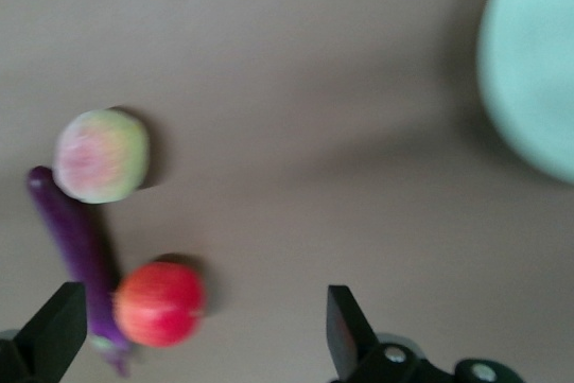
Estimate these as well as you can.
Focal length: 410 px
- The eggplant at column 75, row 239, relative to the gripper: left side or right side?
A. left B. right
- A
- In gripper-forward terms, how far away is the eggplant at column 75, row 239 from the tips?
A. 38 centimetres B. 22 centimetres C. 68 centimetres D. 12 centimetres
- B
